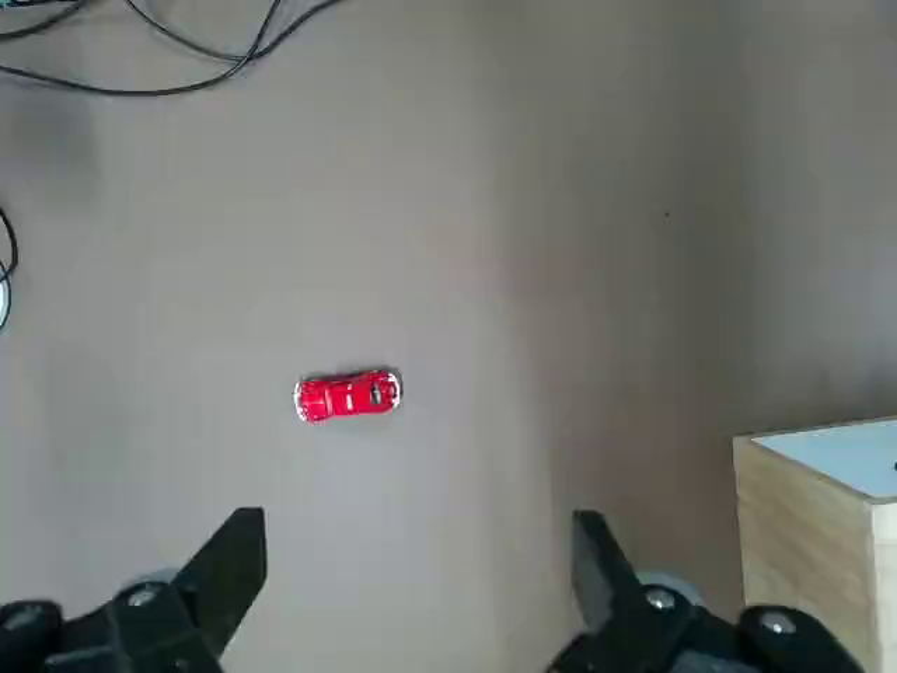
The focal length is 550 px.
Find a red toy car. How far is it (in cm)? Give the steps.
Position in the image: (369, 391)
Edge pixels: (294, 403), (400, 389)
Size in the image = √((400 − 294)² + (403 − 389)²) = 107 px
Actual size ≈ 11.9 cm
Distance = focal length × actual size ÷ size in the image = 550 × 11.9 ÷ 107 = 61.2 cm
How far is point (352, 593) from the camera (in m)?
0.64
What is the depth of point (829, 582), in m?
0.48
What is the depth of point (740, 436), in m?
0.62
